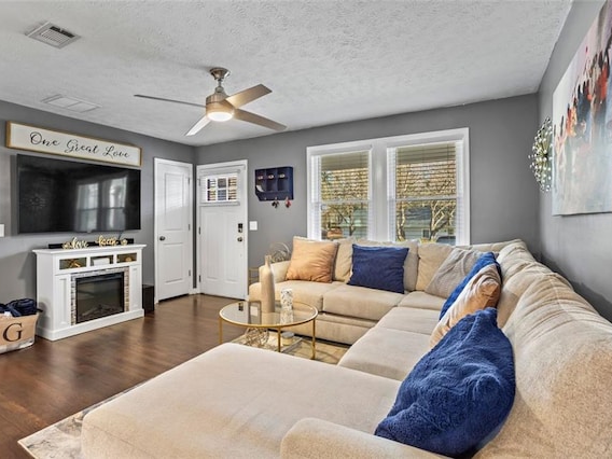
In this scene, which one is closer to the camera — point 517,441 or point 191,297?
point 517,441

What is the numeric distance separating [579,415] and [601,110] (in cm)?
128

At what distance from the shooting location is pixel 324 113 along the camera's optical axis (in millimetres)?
4059

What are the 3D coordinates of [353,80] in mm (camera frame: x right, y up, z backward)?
(420, 1318, -3094)

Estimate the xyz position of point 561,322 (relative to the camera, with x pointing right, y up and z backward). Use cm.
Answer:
(68, -25, -96)

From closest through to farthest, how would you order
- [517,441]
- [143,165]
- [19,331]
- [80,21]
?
1. [517,441]
2. [80,21]
3. [19,331]
4. [143,165]

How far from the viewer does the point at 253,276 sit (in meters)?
5.04

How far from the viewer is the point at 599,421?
67 cm

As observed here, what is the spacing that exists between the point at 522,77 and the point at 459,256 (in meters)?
1.66

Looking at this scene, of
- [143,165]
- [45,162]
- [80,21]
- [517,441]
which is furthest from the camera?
[143,165]

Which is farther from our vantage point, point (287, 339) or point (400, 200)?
point (400, 200)

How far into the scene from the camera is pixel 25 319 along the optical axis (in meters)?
3.15

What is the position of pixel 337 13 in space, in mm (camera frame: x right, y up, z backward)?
(188, 1293, -2094)

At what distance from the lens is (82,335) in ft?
11.7

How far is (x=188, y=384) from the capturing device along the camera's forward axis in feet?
4.64

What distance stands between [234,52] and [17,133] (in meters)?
2.69

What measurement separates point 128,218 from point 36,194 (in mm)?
1122

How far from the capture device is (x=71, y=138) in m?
3.98

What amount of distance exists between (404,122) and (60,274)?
413 centimetres

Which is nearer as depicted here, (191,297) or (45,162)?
(45,162)

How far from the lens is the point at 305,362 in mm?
1654

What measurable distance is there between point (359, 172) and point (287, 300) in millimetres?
2175

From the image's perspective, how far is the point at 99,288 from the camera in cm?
392
